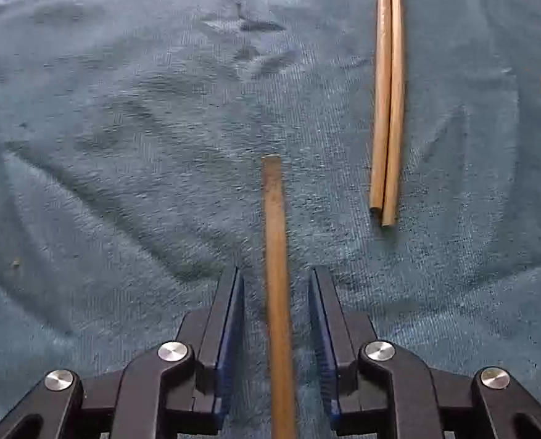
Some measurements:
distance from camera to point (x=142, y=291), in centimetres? About 12.8 centimetres
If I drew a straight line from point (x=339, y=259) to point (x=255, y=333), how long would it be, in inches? About 1.6 inches
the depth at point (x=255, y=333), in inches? About 5.0 inches
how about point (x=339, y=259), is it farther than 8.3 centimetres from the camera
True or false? True
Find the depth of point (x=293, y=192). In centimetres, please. About 14.6 centimetres
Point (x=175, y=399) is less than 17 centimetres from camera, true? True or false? True
